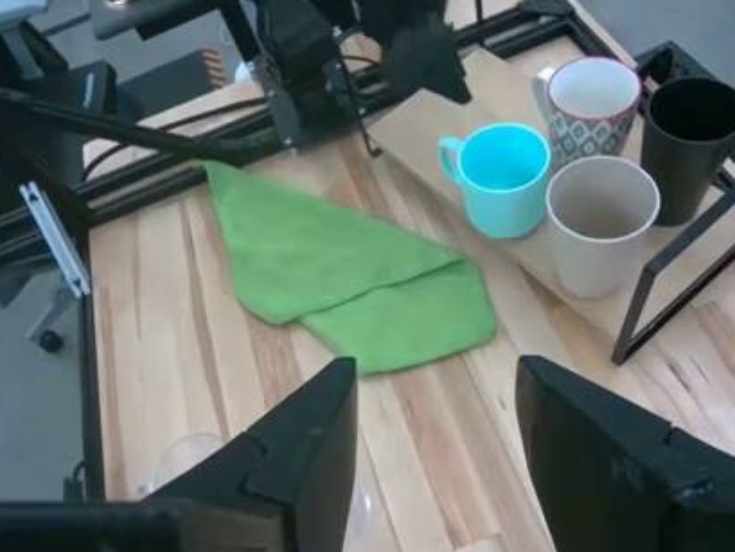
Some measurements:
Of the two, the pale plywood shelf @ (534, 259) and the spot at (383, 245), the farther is the spot at (383, 245).
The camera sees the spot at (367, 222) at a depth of 71 cm.
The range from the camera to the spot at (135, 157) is 87 cm.
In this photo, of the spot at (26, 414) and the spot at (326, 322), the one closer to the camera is the spot at (326, 322).
